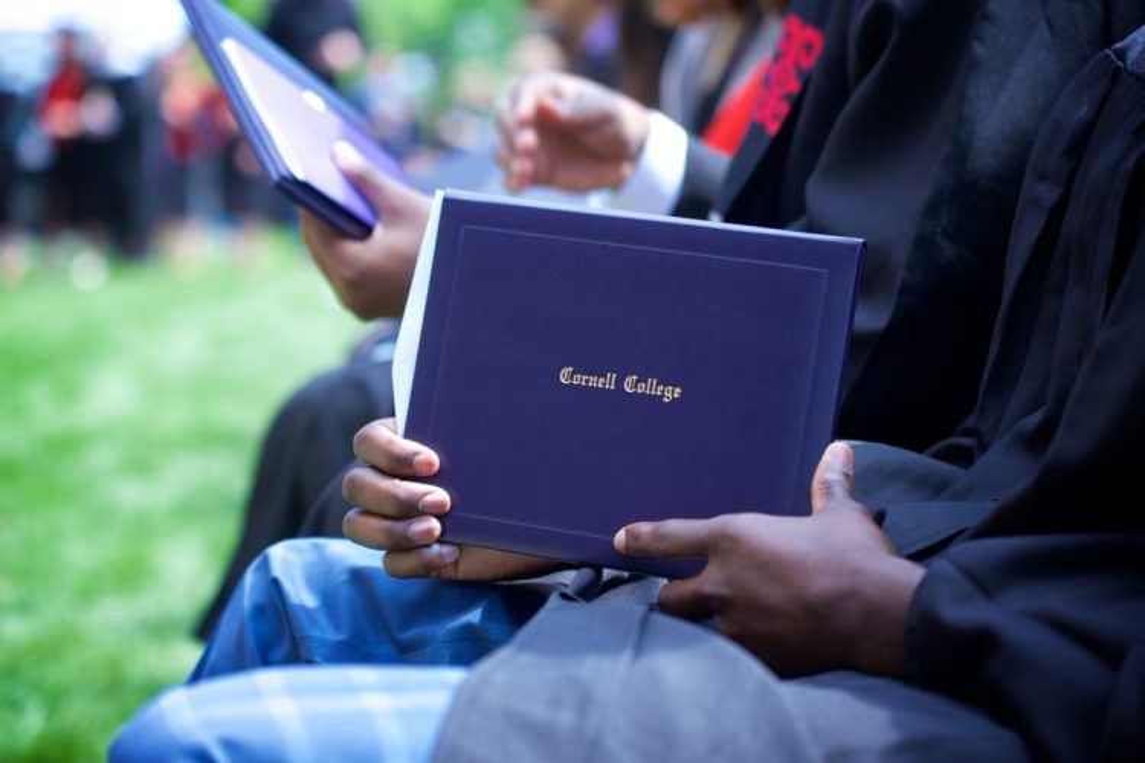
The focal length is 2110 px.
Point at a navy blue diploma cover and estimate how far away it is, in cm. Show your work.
Pixel: (620, 370)
Edges: (396, 383), (840, 360)
Apparent size = √((840 − 396)² + (383 − 360)²) = 445 px
Actual size ≈ 24.3 cm
Distance = focal length × actual size / apparent size = 2110 × 24.3 / 445 = 115.2 cm
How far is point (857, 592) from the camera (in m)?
1.083
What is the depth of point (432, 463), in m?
1.175
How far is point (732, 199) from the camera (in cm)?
146.5
